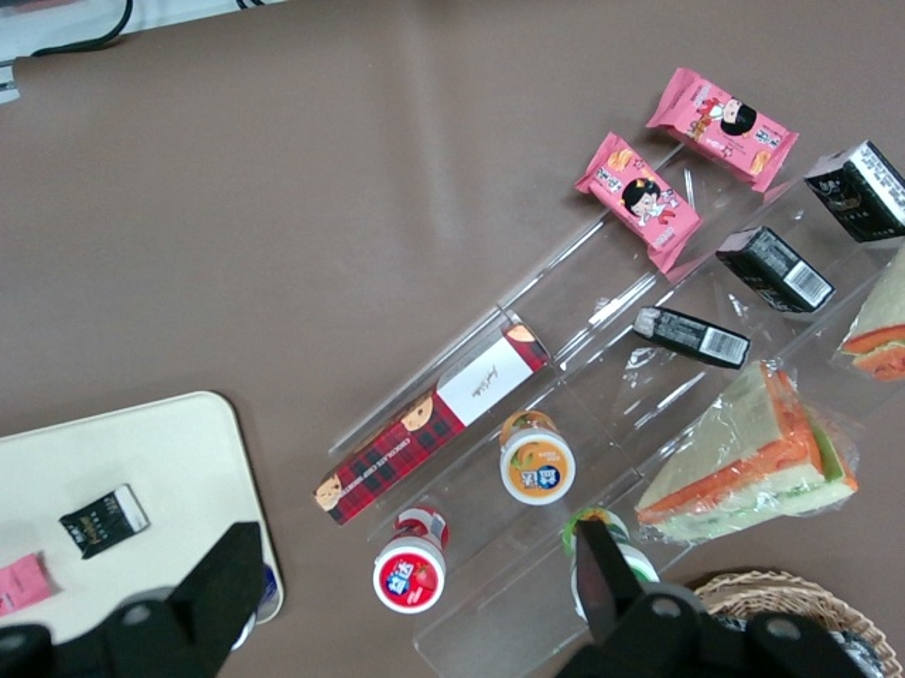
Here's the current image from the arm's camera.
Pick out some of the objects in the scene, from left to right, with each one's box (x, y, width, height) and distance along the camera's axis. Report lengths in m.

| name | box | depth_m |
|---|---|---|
| white tray | [0, 393, 284, 250] | 0.590 |
| red plaid cookie box | [314, 323, 236, 201] | 0.457 |
| clear plastic tray | [338, 150, 560, 528] | 0.583 |
| pink snack packet | [576, 133, 125, 140] | 0.479 |
| small black box | [634, 307, 117, 62] | 0.411 |
| wrapped sandwich | [636, 362, 221, 180] | 0.326 |
| pink snack packet | [646, 68, 153, 124] | 0.470 |
| woven wicker basket | [696, 571, 208, 107] | 0.523 |
| small black box | [716, 226, 118, 86] | 0.403 |
| small black box | [805, 141, 100, 101] | 0.399 |

